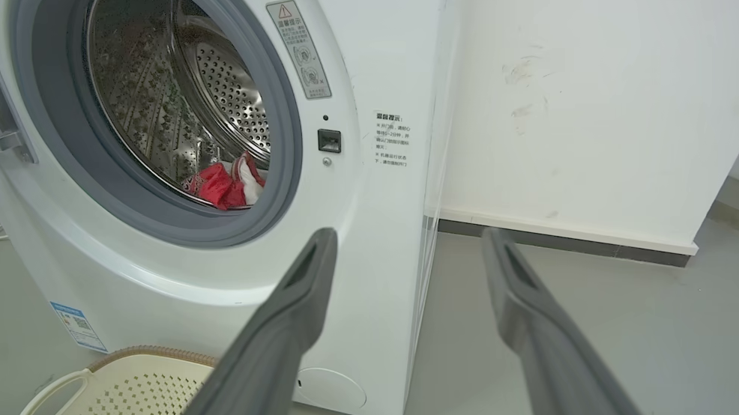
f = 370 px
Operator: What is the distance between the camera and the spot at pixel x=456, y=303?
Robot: About 83 centimetres.
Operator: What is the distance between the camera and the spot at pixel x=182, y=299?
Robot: About 53 centimetres.
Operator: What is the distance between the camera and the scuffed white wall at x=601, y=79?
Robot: About 76 centimetres.
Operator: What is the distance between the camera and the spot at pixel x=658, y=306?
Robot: About 80 centimetres.
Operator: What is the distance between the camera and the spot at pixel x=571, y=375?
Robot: About 6 centimetres.
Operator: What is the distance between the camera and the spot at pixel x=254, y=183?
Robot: About 56 centimetres.
